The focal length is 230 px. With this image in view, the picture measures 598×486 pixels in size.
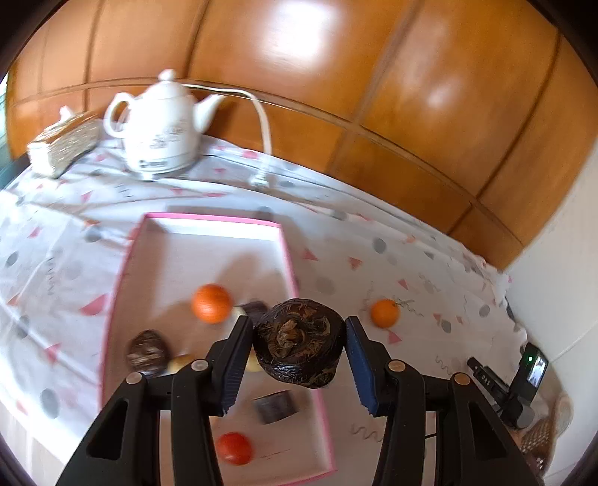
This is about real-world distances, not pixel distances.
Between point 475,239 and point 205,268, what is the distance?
722 mm

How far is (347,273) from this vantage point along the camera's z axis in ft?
1.14

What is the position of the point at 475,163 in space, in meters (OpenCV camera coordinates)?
(0.435, -0.237, 0.395)

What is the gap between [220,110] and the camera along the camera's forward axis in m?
0.40

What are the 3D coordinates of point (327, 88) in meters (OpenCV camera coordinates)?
(0.058, -0.334, 0.351)

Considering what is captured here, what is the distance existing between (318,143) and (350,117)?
3.53 inches

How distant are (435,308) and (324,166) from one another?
0.38 meters

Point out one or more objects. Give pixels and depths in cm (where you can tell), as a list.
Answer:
- dark block (276, 406): 15.9 cm
- dark round fruit (147, 352): 15.3 cm
- pink-edged white tray (209, 239): 28.7 cm
- tissue box (64, 148)
- white teapot (161, 127): 27.9 cm
- wooden wardrobe (336, 75): 32.8 cm

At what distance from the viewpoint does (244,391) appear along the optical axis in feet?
0.60

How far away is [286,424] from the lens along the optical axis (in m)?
0.17

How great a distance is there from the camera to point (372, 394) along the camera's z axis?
0.07m

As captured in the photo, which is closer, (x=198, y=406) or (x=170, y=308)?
(x=198, y=406)

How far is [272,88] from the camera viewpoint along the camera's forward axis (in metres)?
0.36

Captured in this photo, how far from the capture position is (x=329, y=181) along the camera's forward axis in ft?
1.56

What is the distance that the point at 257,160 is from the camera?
442mm

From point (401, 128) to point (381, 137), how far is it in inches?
2.03

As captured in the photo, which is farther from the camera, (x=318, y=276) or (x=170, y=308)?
(x=318, y=276)

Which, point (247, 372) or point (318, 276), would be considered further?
point (318, 276)
